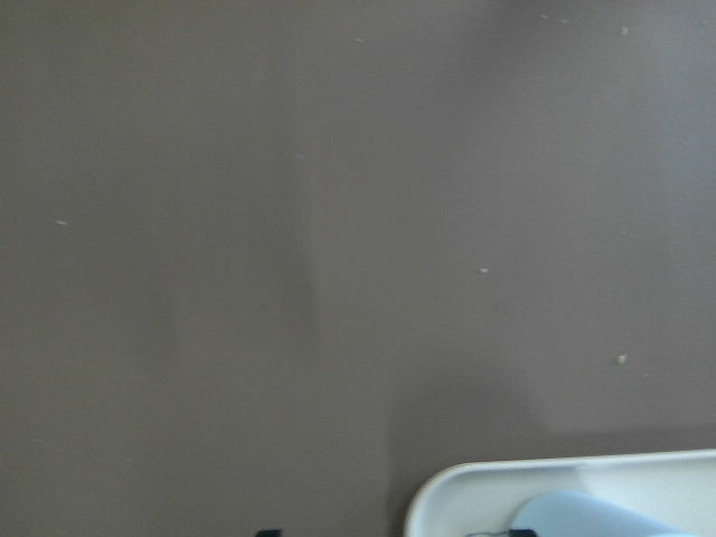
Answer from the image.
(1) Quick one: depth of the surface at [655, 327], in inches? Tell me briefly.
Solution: Roughly 11.1 in.
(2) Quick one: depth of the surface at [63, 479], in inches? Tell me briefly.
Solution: Roughly 9.6 in.
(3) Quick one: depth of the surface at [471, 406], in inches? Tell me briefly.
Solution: Roughly 10.6 in.
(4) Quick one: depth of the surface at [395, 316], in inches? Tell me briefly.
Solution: Roughly 10.5 in.
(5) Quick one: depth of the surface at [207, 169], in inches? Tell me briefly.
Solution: Roughly 10.3 in.
